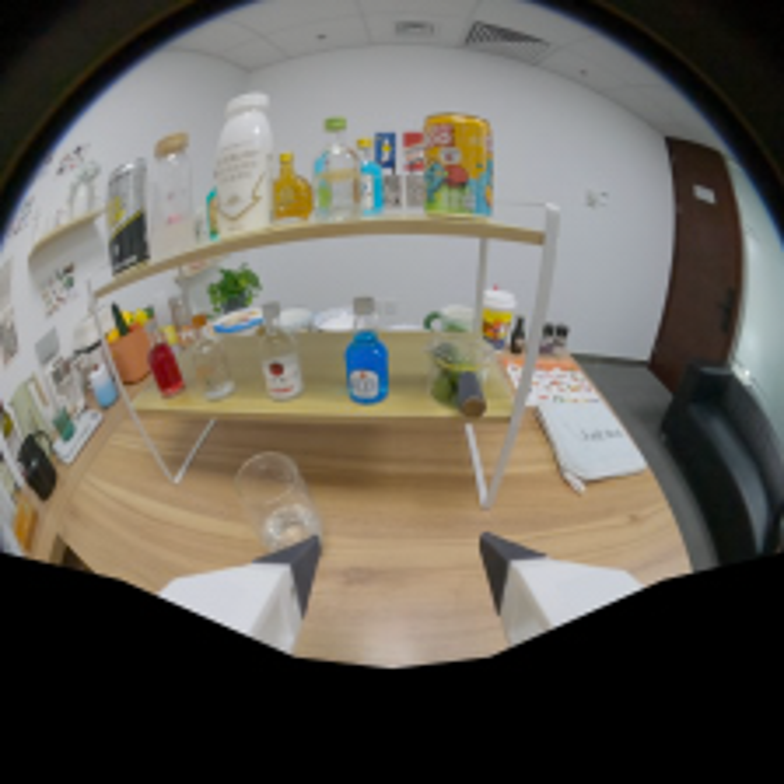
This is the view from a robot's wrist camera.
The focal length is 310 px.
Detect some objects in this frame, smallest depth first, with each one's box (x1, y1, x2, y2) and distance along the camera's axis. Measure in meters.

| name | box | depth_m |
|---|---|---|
| yellow beverage can | [424, 112, 494, 217] | 0.160 |
| clear glass bottle | [315, 116, 360, 220] | 0.181 |
| clear drinking glass | [234, 452, 322, 553] | 0.232 |
| clear glass bottle | [357, 136, 385, 217] | 0.267 |
| clear glass bottle | [346, 298, 388, 406] | 0.269 |
| clear glass bottle | [273, 150, 312, 220] | 0.275 |
| clear glass bottle | [259, 301, 304, 402] | 0.278 |
| clear glass bottle | [189, 315, 234, 399] | 0.281 |
| red liquid bottle | [147, 322, 186, 399] | 0.296 |
| two-tier wooden shelf | [91, 203, 560, 508] | 0.308 |
| clear glass bottle | [168, 298, 196, 350] | 0.656 |
| green potted plant | [206, 262, 262, 315] | 1.309 |

